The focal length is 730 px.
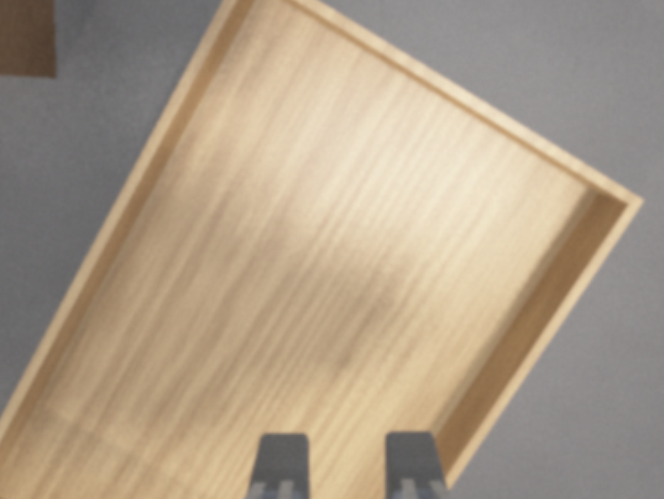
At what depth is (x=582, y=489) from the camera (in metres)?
0.217

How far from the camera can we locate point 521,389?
211 millimetres

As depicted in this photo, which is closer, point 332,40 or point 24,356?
point 332,40

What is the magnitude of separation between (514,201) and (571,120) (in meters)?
0.026

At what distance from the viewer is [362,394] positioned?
209 millimetres

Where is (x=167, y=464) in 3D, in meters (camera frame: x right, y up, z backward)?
(-0.048, -0.062, -0.215)

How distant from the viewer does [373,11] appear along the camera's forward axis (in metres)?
0.191

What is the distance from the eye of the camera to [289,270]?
0.202 metres

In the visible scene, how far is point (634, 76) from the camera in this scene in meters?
0.193

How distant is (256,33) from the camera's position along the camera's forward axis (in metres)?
0.189

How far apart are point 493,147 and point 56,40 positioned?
0.390 feet

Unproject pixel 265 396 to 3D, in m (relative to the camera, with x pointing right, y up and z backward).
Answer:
(-0.019, -0.042, -0.210)

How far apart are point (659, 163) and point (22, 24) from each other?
16.7 cm

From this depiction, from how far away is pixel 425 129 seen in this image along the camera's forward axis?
0.635 feet
